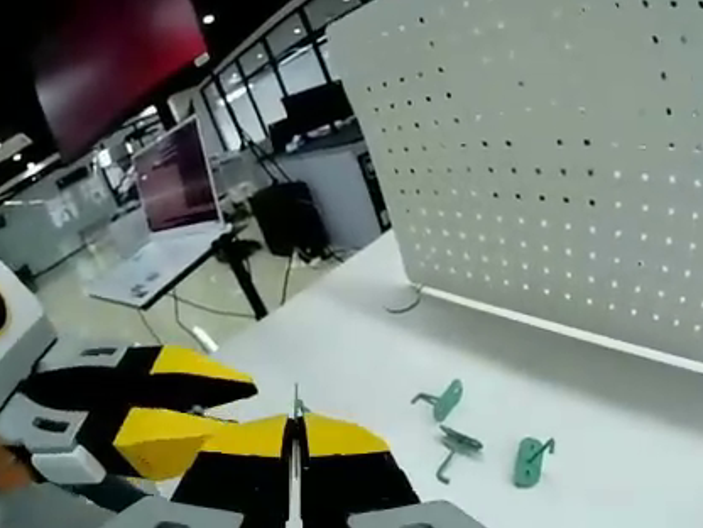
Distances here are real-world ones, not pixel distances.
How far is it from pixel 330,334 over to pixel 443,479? around 27.1 centimetres
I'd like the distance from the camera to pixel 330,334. around 48.5 centimetres
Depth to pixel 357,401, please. around 36.1 centimetres
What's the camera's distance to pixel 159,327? around 254.8 centimetres
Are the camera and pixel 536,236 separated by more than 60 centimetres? no
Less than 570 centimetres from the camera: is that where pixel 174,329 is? yes
